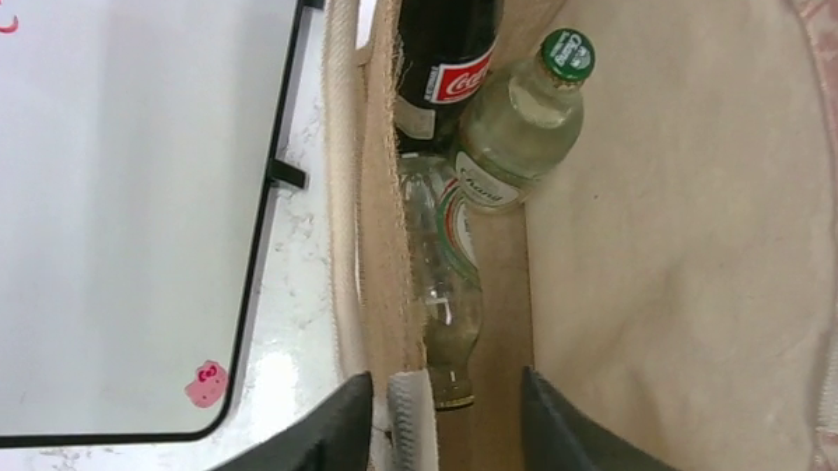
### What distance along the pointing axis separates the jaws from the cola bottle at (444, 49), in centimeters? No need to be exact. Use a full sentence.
In the gripper's forward direction, the gap from the tips to the cola bottle at (444, 49) measures 19 cm.

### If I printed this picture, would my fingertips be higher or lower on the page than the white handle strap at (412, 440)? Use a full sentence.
In the picture, the fingertips appear higher than the white handle strap at (412, 440).

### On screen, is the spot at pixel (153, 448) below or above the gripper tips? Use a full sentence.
The spot at pixel (153, 448) appears below the gripper tips in the camera image.

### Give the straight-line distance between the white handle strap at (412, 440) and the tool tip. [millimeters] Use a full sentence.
The Euclidean distance from the gripper fingertips to the white handle strap at (412, 440) is 18 mm.

